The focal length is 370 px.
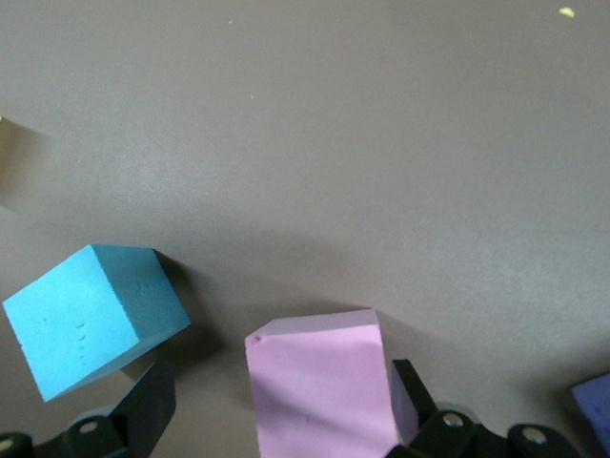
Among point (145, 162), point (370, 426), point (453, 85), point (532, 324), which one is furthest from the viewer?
point (145, 162)

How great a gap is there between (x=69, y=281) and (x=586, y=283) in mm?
284

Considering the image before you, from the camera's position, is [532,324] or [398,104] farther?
[398,104]

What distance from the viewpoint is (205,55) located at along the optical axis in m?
0.258

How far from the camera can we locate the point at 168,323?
21.5 centimetres

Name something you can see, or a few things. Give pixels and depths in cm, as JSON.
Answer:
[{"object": "loose pink block", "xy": [318, 386], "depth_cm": 16.6}]

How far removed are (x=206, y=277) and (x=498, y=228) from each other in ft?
0.602

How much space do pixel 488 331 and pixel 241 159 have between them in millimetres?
186

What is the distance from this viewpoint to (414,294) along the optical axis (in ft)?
0.725

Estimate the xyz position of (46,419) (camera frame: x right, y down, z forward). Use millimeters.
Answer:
(-178, 129, 250)

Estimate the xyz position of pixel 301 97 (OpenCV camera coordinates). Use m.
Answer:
(-0.004, -0.088, 0.244)

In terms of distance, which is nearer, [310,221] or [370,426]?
[370,426]

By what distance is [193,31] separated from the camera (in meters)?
0.261

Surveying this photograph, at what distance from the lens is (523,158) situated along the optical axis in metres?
0.219

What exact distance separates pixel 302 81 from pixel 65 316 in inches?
7.74

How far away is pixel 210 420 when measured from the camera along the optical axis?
0.761 ft

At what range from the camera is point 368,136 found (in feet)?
0.769

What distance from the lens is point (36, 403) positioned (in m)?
0.252
